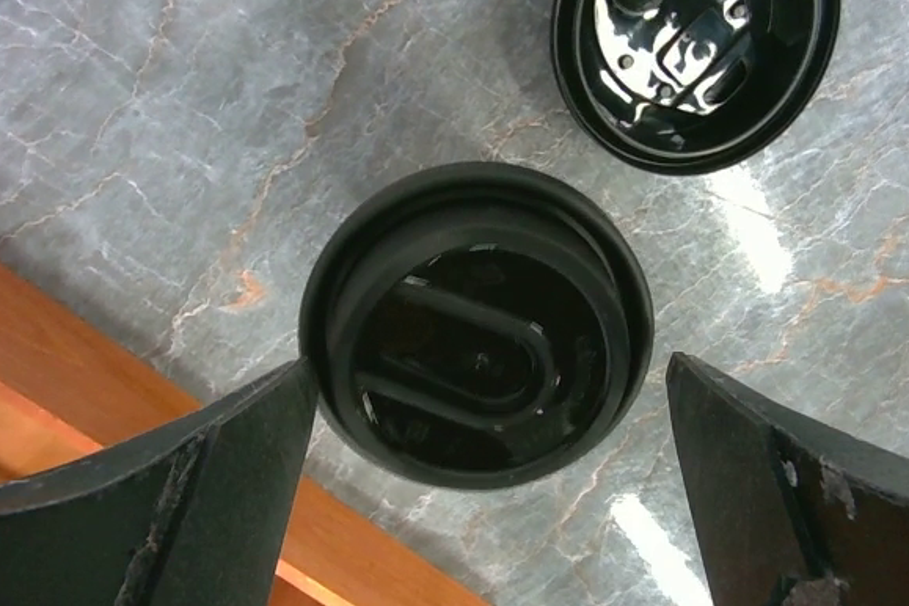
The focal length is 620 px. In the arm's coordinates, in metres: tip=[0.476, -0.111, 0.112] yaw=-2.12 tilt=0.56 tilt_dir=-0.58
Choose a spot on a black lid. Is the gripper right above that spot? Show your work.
Black lid: at (696, 21)
Where the gripper would land: (490, 371)
Offset right in the image ≈ 0.069 m
Offset up in the image ≈ 0.086 m
Image right, in the arm's axes = (cos(yaw), sin(yaw)) = (cos(-2.12), sin(-2.12)) = (-0.522, -0.853)
Image up, in the arm's axes = (-sin(yaw), cos(yaw)) = (0.853, -0.522)
Move = offset right · image right + offset up · image up = 0.069 · (-0.522, -0.853) + 0.086 · (0.853, -0.522) = (0.037, -0.104) m
Goal = tip + move = (0.476, -0.111) + (0.037, -0.104) = (0.513, -0.215) m
Length of the move = √(0.037² + (-0.104)²) = 0.110 m
Lined up (within 0.02 m)? 0.110 ≥ 0.02, so no
